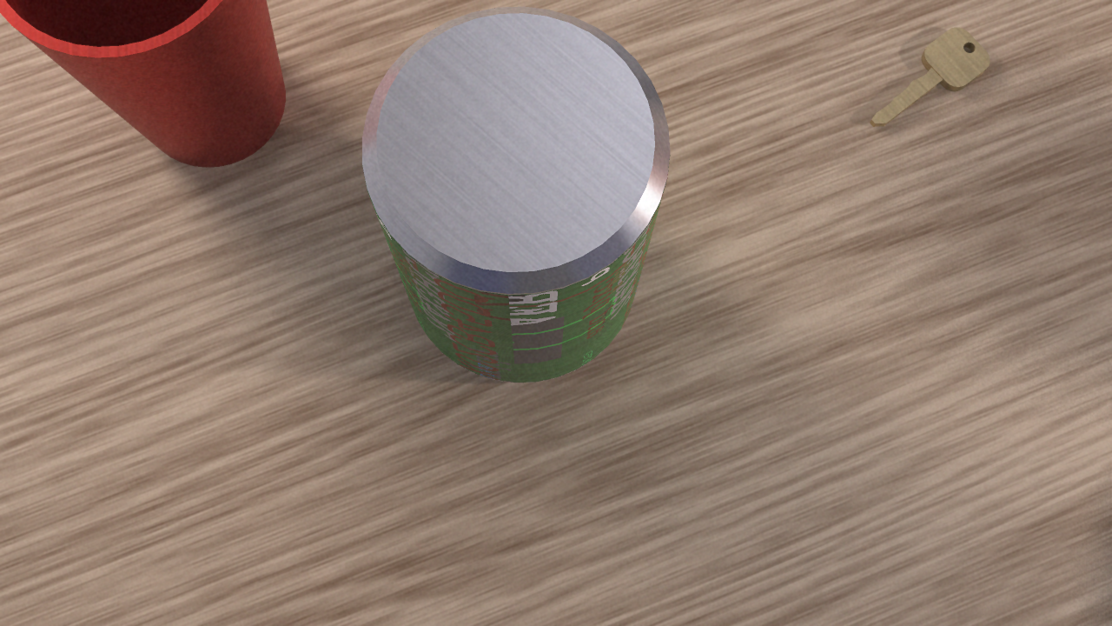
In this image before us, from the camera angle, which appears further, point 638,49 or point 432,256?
point 638,49

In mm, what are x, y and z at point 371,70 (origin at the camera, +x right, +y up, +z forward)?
(-62, 82, 413)

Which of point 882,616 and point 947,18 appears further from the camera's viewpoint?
point 947,18

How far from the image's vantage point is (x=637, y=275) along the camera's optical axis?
336 mm

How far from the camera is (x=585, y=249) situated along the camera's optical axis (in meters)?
0.28

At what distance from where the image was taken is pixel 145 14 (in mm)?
388

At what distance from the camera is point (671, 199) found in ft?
1.32

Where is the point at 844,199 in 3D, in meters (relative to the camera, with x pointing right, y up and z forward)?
(0.095, 0.037, 0.403)

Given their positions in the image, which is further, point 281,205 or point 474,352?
point 281,205

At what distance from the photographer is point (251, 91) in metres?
0.36

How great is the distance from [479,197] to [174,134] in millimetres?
130

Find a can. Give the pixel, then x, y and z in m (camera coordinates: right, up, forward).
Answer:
(517, 187), at (-0.009, 0.029, 0.285)

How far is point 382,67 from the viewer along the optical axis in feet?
1.35

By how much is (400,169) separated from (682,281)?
136mm

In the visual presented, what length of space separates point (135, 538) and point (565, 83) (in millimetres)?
197

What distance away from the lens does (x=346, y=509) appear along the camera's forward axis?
0.38 meters

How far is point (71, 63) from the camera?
0.31m
